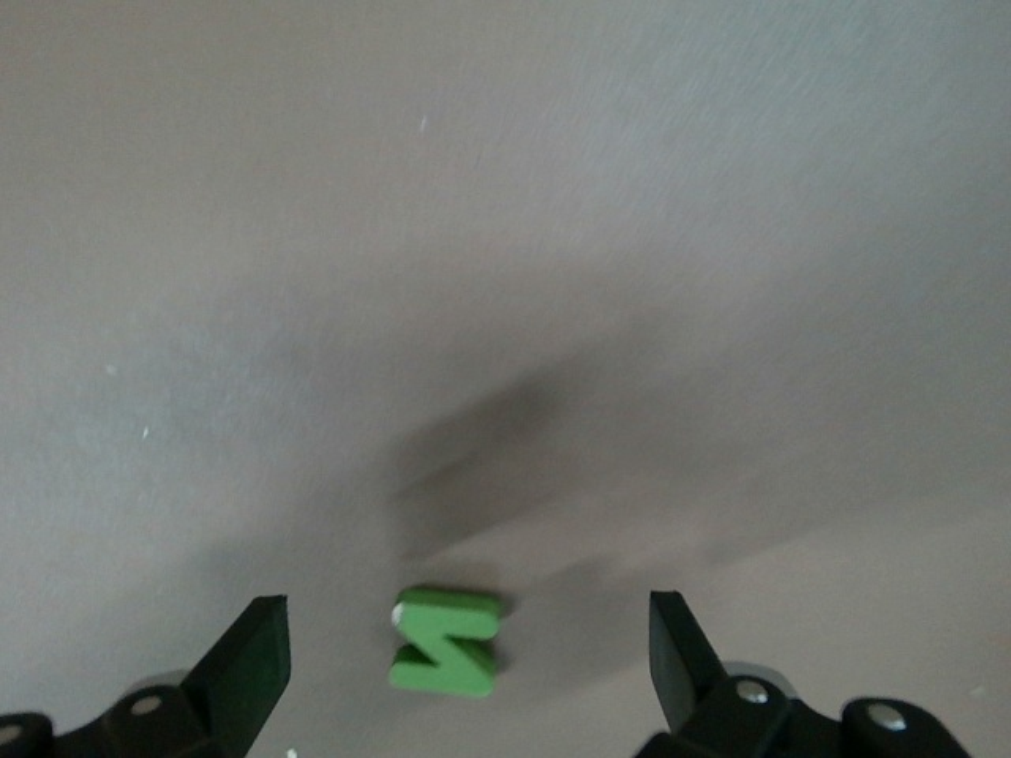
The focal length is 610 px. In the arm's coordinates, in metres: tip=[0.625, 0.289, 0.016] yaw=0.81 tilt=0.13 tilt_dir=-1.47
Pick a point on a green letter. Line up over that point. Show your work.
Green letter: at (447, 645)
Spot straight below the gripper: (477, 567)
Offset right in the picture: about -0.008 m
Offset up in the picture: about -0.020 m
Picture right, in the arm's axes = (cos(yaw), sin(yaw)) = (cos(0.81), sin(0.81)) = (0.689, 0.724)
Picture up, in the arm's axes = (-sin(yaw), cos(yaw)) = (-0.724, 0.689)
Move = offset right * picture right + offset up * picture up = -0.008 * (0.689, 0.724) + (-0.020) * (-0.724, 0.689) = (0.009, -0.020) m
New position = tip + move = (0.625, 0.289) + (0.009, -0.020) = (0.634, 0.269) m
Length of the move = sqrt(0.009^2 + (-0.020)^2) = 0.022 m
Lined up before the move (within 0.02 m)? 0.022 >= 0.02, so no
